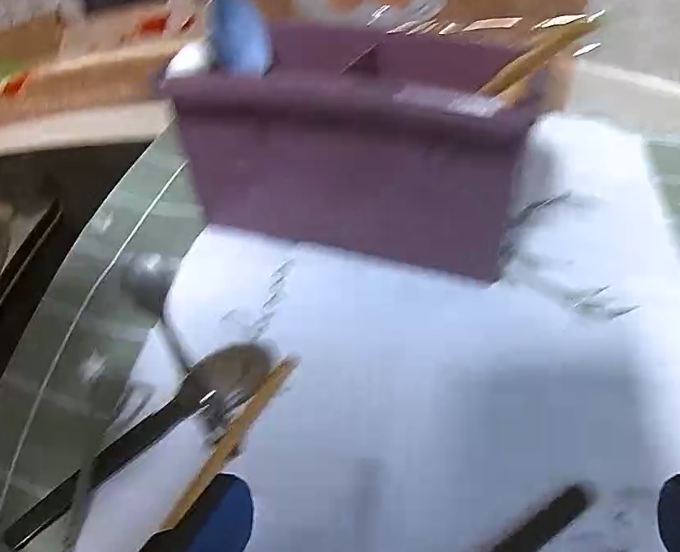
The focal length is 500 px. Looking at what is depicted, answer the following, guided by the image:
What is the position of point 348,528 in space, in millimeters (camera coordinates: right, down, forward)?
(0, 96, 176)

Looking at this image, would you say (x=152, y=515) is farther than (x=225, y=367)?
No

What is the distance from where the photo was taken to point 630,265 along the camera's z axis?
25.5 centimetres

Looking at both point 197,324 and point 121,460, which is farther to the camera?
point 197,324

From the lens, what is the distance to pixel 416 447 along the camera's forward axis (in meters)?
0.197

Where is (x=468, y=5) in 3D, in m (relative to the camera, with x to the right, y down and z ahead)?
(0.086, -0.211, 0.335)

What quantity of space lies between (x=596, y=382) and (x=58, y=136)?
20.04 inches

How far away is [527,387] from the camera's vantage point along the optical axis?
21.0 cm

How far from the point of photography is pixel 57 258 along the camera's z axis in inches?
11.75

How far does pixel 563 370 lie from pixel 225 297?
17.7 cm

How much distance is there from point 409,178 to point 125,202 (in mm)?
207

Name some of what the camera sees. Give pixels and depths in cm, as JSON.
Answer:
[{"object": "purple divided utensil box", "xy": [353, 165], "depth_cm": 22.9}, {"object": "white mat", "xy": [458, 392], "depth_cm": 21.2}, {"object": "wooden utensil", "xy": [531, 64], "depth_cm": 21.5}, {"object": "wooden stick", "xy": [231, 441], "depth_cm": 20.6}, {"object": "blue spoon", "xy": [239, 32], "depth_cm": 26.8}]

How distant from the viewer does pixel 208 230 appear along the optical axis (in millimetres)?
303

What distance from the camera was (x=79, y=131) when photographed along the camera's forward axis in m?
0.431

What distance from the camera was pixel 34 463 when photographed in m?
0.202

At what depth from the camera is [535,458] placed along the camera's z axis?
0.610ft

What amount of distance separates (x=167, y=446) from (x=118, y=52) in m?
0.396

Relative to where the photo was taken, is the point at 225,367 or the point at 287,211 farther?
the point at 287,211
